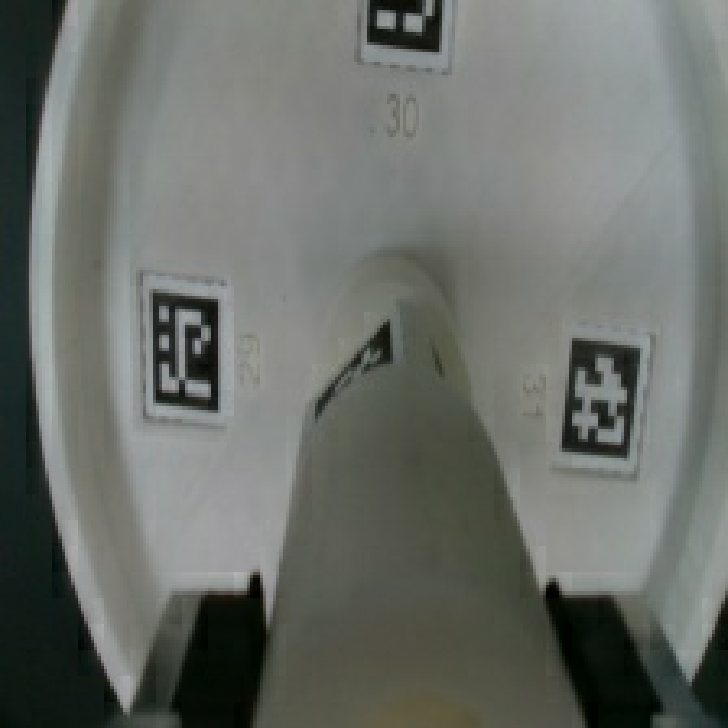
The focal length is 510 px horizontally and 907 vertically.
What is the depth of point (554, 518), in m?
0.162
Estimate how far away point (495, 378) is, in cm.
15.6
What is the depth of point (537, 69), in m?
0.143
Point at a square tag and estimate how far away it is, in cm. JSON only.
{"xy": [186, 346], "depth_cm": 15.9}
